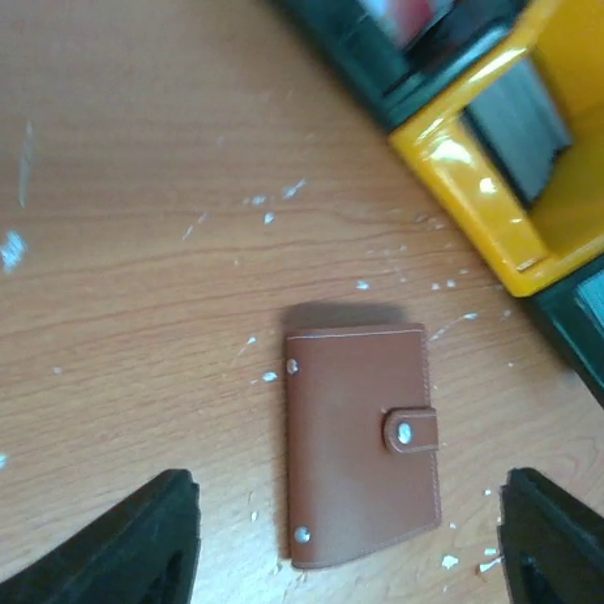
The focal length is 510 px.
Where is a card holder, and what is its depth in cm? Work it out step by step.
Pixel: (363, 442)
Endpoints: (358, 327), (366, 553)
Apparent size = sqrt((366 - 358)**2 + (553 - 327)**2) = 226 px
Actual size ~ 10.3 cm
Depth = focal length * actual size / apparent size = 510 * 10.3 / 226 = 23.2 cm
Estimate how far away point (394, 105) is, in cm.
23.1
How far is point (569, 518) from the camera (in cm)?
7.2
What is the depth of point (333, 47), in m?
0.22
